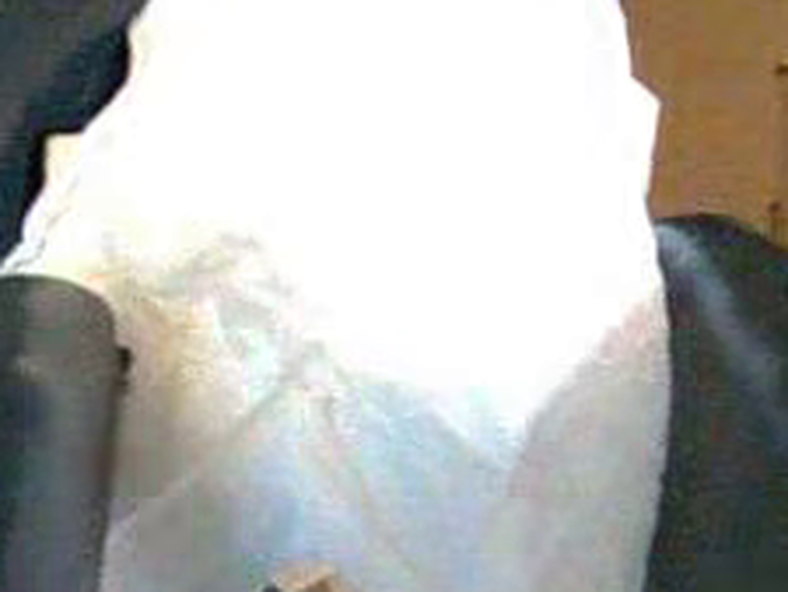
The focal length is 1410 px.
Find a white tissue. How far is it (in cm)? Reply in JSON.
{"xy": [355, 197], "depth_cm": 8.7}
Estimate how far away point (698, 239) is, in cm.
8.5
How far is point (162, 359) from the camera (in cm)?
9.2
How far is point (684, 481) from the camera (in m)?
0.081
